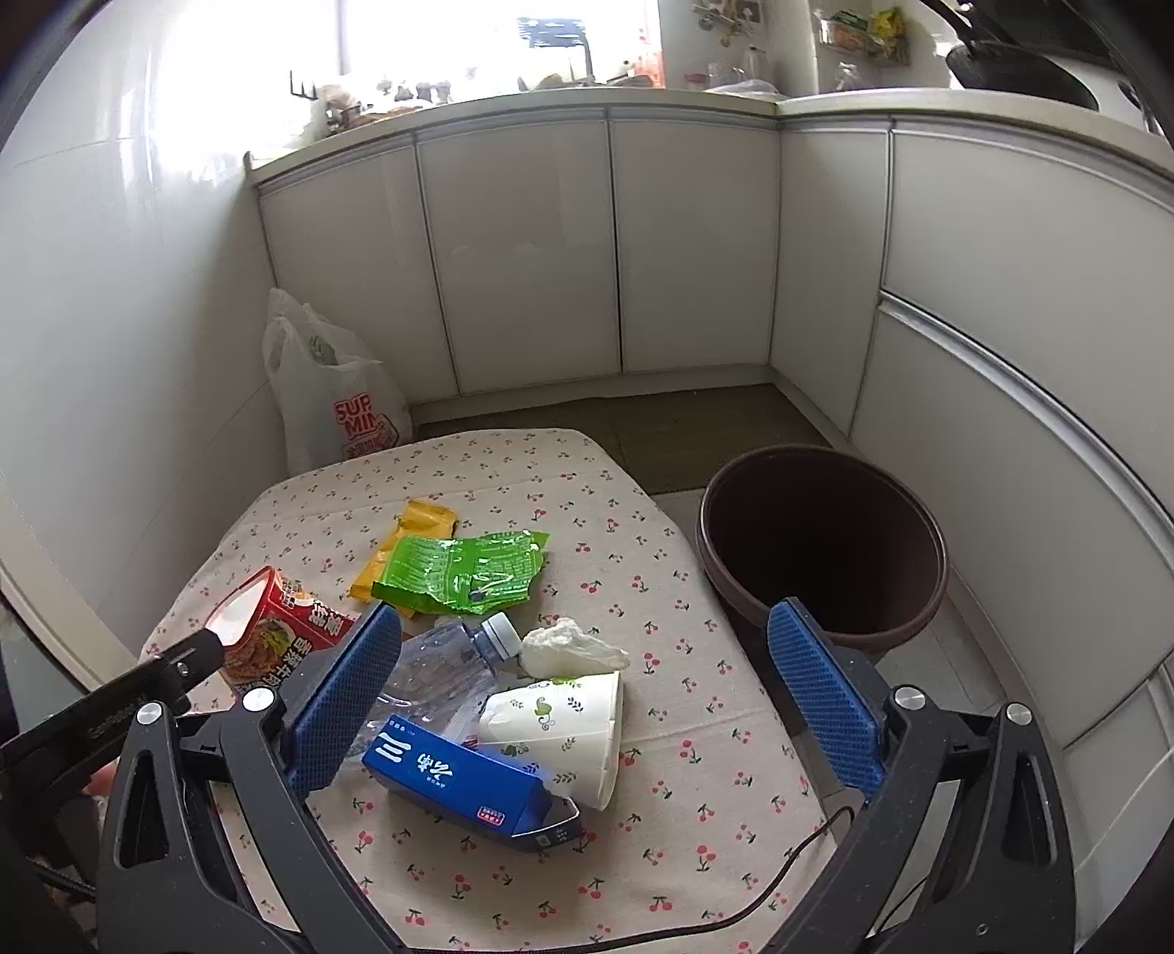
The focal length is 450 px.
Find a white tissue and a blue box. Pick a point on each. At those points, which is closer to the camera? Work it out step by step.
White tissue: at (556, 650), depth ≈ 27.7 cm
Blue box: at (495, 800), depth ≈ 19.2 cm
Compare the depths: 19.2 < 27.7
Closer to the camera: blue box
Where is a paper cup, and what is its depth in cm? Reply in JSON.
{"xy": [556, 730], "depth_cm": 22.8}
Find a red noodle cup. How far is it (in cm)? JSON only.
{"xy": [271, 624], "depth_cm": 24.4}
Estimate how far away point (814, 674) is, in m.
0.083
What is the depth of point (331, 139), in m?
0.626
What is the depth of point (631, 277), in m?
0.939
